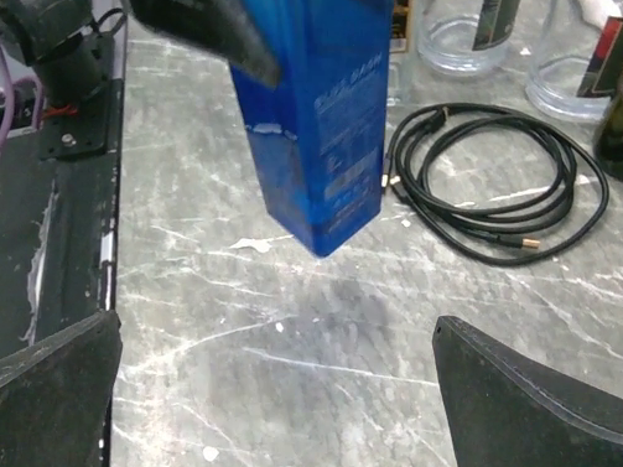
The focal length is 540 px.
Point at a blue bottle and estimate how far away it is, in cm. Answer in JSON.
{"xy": [318, 6], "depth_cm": 20.5}
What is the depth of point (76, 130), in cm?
55.9
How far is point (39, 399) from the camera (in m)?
0.10
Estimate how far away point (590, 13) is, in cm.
53.3
